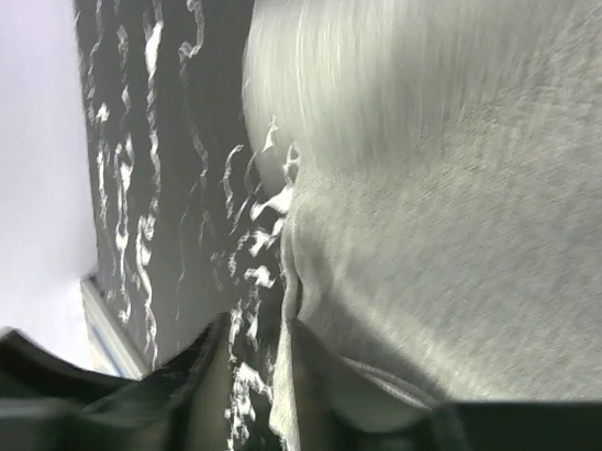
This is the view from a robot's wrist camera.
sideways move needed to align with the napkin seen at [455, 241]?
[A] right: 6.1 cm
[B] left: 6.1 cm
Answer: A
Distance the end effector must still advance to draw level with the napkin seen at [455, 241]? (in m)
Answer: 0.009 m
